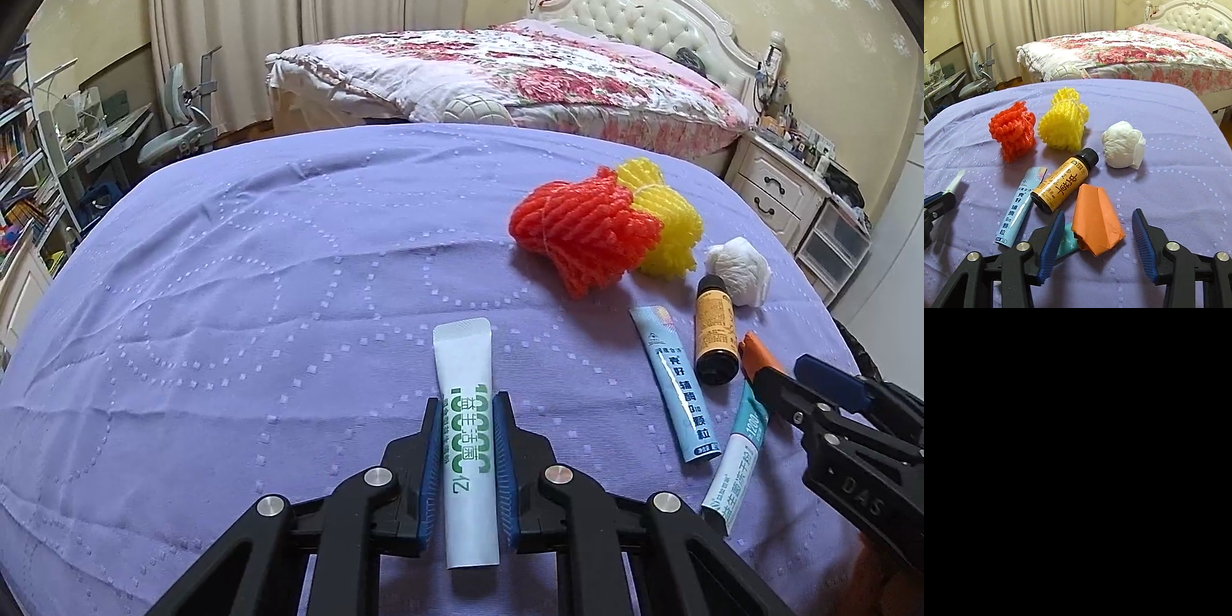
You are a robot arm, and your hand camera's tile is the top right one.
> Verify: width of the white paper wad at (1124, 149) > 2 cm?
yes
